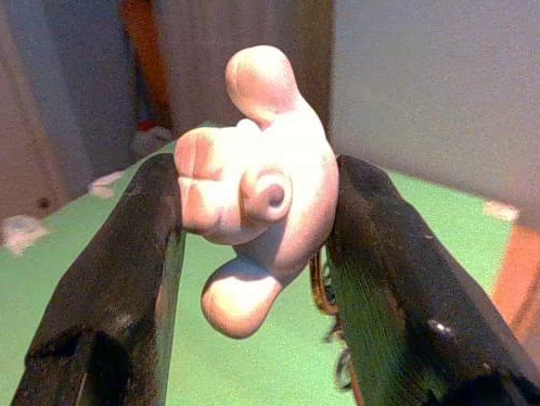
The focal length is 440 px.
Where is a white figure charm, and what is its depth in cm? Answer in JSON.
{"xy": [255, 185], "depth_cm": 8.1}
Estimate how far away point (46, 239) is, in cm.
51.6
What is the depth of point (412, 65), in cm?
50.2
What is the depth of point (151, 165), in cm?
9.2
